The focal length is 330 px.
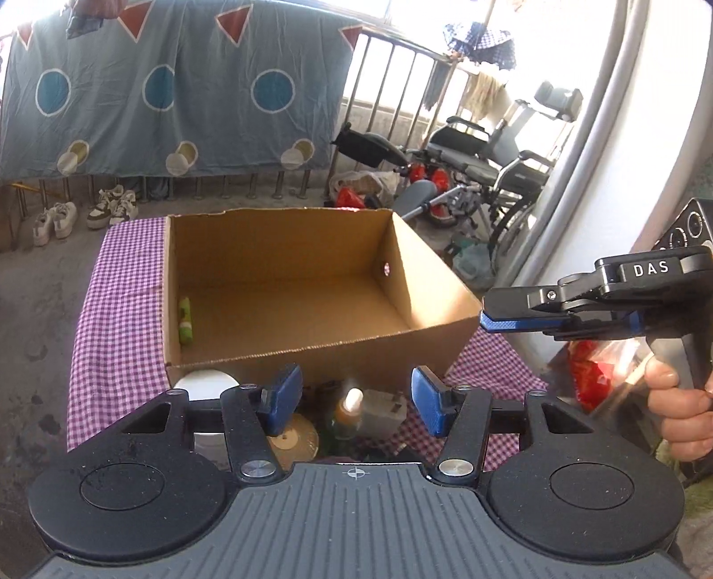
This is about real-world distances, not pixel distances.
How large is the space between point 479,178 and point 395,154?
33.7 cm

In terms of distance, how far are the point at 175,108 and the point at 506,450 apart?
1.523 m

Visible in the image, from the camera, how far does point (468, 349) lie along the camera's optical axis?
435 mm

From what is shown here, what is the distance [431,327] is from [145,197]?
1.515m

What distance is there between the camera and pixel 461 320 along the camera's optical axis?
30.5cm

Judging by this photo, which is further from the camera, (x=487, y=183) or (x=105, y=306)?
(x=487, y=183)

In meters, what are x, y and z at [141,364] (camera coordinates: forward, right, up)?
(0.289, -0.225, -0.073)

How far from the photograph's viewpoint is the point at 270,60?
3.727ft

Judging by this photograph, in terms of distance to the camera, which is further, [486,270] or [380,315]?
[486,270]

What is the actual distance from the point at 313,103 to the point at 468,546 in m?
1.622

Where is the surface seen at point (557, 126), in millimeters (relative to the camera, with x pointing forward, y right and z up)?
(1238, 942, 791)

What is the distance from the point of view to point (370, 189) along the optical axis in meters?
1.615

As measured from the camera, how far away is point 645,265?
0.397ft

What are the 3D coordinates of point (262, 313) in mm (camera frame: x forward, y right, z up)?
(385, -113, -23)

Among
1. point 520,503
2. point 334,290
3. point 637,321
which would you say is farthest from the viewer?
point 334,290

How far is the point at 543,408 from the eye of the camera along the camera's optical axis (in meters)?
0.082

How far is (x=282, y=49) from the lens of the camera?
3.680 ft

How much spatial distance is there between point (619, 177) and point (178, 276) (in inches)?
47.50

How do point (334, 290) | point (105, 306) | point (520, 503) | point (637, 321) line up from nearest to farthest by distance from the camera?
point (520, 503) → point (637, 321) → point (105, 306) → point (334, 290)

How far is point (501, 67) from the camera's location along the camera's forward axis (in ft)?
3.985

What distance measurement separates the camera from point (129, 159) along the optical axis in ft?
3.656

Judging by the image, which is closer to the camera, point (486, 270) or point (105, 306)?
point (105, 306)

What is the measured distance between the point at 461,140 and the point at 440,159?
0.880ft
